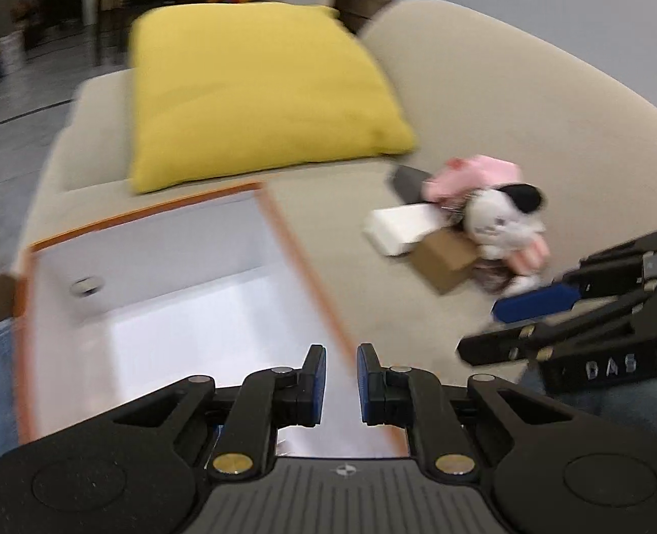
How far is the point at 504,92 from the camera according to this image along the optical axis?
44.8 centimetres

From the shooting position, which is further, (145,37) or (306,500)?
(145,37)

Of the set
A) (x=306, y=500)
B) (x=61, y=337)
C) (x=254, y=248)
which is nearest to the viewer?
(x=306, y=500)

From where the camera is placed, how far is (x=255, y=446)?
68 mm

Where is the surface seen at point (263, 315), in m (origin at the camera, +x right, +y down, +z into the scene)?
(-0.064, 0.048, 0.367)

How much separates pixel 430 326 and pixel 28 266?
38.5cm

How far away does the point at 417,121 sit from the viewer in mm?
570

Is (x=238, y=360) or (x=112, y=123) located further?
(x=112, y=123)

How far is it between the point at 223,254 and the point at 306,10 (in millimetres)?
542

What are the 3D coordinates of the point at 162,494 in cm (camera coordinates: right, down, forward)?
(-2.9, 3.8, 5.2)

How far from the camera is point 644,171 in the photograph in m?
0.310

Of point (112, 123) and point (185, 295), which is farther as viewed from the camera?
point (112, 123)

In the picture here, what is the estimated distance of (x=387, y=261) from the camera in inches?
17.37

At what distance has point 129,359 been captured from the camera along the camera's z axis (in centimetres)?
31.8

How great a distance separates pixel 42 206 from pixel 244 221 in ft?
1.364

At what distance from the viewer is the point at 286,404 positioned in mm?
93

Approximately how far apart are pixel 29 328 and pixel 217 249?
0.620 feet

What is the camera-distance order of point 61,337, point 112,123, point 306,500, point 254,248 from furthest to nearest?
1. point 112,123
2. point 254,248
3. point 61,337
4. point 306,500

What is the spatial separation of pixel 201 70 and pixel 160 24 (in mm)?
153

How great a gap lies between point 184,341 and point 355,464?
1.028 ft

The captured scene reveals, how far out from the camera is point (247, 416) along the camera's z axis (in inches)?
3.06

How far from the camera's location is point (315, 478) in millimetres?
60

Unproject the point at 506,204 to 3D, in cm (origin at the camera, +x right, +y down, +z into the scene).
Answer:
(18.4, -6.6, 35.9)
